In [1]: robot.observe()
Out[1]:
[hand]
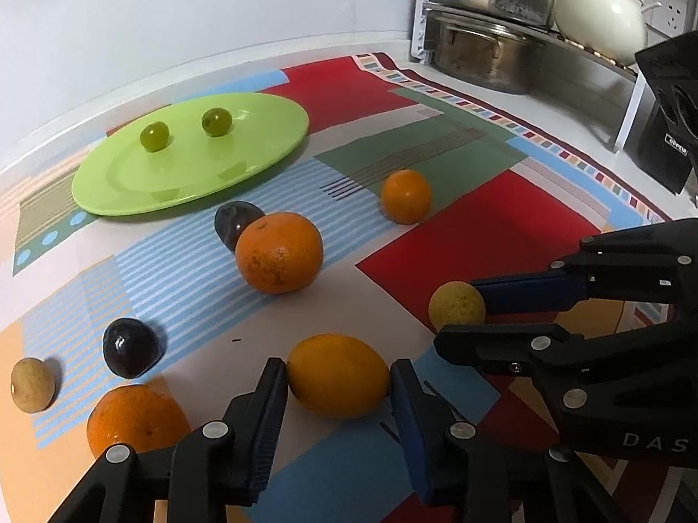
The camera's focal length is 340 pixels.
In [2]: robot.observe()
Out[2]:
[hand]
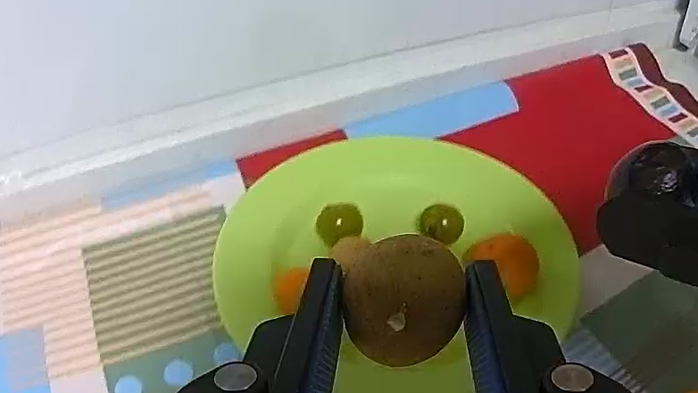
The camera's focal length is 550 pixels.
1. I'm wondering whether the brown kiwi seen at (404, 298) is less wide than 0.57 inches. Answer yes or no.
no
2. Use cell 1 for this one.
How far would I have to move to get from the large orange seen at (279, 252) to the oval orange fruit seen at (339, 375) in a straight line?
2.4 inches
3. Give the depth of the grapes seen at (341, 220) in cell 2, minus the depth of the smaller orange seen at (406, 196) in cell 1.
5.6 inches
